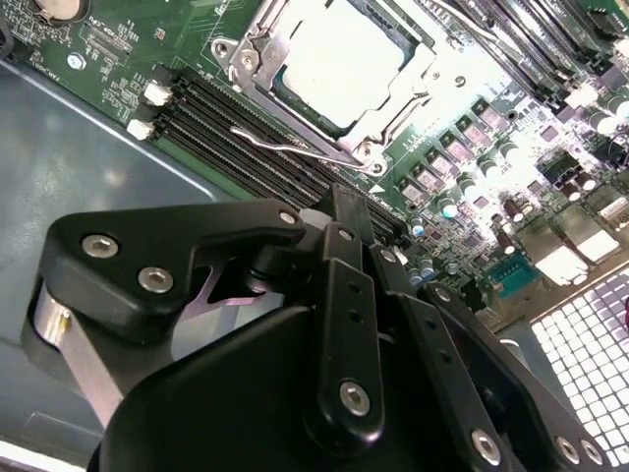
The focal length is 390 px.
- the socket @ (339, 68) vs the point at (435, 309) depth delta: 6.8 cm
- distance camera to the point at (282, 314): 8.7 cm
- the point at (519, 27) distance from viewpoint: 16.3 cm
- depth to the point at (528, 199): 21.2 cm
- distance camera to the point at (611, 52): 15.6 cm
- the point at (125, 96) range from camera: 19.1 cm
